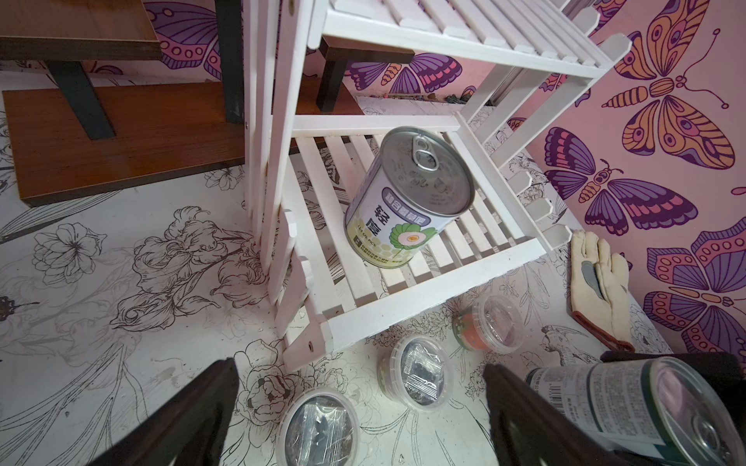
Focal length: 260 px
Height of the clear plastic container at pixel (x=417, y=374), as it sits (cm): 7
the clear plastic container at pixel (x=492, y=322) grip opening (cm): 8
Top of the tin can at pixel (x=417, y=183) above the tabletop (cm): 21
